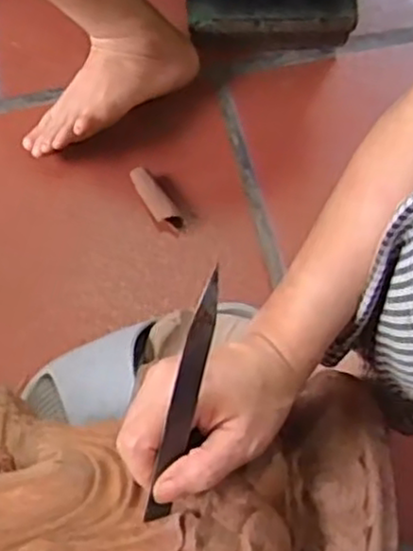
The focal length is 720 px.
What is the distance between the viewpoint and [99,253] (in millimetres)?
720

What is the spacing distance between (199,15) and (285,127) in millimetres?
157

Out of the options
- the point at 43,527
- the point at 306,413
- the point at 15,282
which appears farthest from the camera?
the point at 15,282

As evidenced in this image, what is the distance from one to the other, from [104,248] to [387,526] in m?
0.391

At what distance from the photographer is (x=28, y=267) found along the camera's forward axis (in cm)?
69.5

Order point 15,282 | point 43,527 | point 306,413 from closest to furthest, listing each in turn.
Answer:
1. point 43,527
2. point 306,413
3. point 15,282

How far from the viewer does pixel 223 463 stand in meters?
0.404

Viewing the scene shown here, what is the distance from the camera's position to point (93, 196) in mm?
748

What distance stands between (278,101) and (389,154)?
1.320 ft

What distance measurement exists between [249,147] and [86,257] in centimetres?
24.3

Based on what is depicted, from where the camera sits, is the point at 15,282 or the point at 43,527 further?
the point at 15,282

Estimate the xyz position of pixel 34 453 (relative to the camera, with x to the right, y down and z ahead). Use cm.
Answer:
(-11.3, 11.6, 46.6)

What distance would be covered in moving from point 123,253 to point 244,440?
0.351 meters

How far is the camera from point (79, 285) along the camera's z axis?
70.4 cm

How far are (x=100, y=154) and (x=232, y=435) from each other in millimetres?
440

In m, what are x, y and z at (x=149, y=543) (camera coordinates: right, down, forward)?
(-0.035, 0.160, 0.439)

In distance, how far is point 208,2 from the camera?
0.753 m

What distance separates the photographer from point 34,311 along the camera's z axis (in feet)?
2.268

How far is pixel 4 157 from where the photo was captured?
0.737 m

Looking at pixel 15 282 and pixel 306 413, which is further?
pixel 15 282

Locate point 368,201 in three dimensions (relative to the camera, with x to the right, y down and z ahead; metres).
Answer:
(0.092, -0.044, 0.436)

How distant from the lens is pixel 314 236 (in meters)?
0.454
